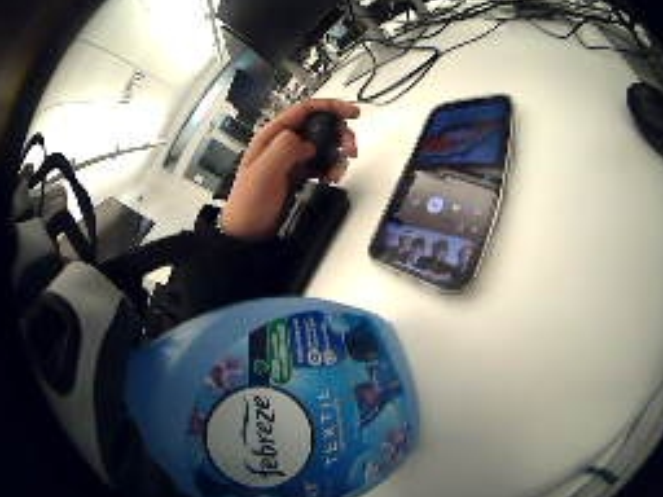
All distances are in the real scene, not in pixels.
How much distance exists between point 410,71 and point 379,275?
305 millimetres

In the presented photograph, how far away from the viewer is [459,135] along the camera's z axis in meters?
0.103

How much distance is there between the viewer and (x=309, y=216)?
0.697 feet

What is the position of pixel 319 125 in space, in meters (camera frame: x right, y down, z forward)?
(-0.015, -0.118, 0.169)

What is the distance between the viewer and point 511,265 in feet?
0.225

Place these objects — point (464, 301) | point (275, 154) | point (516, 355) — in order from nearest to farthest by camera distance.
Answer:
point (516, 355)
point (464, 301)
point (275, 154)

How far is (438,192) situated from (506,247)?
0.052 m

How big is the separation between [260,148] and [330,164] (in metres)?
0.071

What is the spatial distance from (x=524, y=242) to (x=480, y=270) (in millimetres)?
27

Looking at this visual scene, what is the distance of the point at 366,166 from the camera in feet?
0.641

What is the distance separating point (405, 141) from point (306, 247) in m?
0.143

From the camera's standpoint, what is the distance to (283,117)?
6.82 inches

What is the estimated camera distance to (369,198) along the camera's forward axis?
6.87 inches

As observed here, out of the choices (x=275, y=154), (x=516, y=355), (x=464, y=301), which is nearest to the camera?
(x=516, y=355)

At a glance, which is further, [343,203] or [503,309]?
[343,203]

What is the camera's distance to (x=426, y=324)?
9.5 centimetres

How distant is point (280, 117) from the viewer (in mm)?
174

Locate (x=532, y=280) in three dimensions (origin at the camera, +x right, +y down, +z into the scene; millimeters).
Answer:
(89, 16, 58)

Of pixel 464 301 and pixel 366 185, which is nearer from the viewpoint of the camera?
pixel 464 301

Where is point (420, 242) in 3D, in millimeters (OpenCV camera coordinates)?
(52, -4, 106)

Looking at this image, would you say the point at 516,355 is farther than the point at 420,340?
No

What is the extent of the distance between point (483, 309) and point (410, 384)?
0.179ft

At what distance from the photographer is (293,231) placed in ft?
0.734
